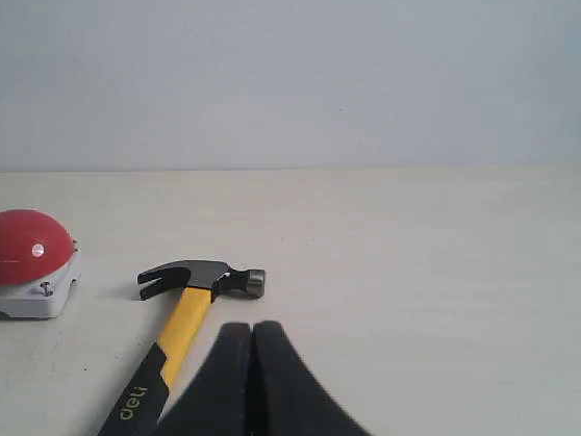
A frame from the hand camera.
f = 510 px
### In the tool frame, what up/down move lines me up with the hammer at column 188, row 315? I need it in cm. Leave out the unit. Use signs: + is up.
-14.0

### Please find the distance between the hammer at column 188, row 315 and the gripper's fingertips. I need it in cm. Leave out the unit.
29.0

